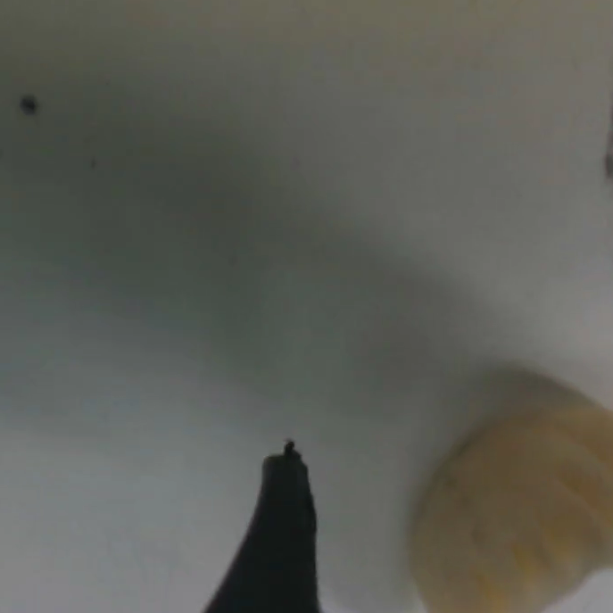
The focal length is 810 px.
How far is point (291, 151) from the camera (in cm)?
14.2
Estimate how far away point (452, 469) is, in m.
0.147
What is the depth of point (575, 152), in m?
0.139
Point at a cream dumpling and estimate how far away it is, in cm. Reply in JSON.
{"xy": [540, 511], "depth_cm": 13.0}
